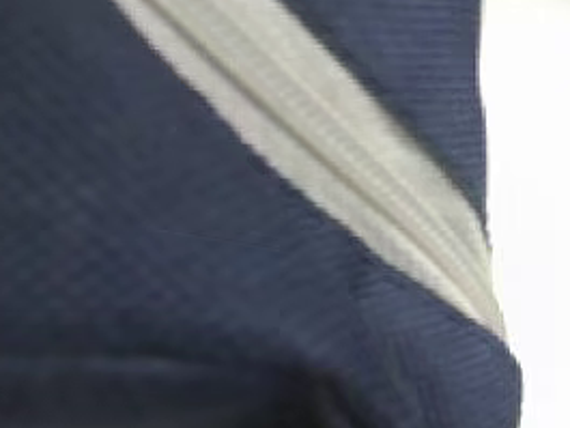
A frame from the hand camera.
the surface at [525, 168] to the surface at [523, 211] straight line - 1.7 cm
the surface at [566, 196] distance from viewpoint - 36.3 cm
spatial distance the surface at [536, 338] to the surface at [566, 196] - 5.8 cm
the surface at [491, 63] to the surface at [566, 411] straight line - 13.1 cm
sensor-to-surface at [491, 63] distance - 38.1 cm
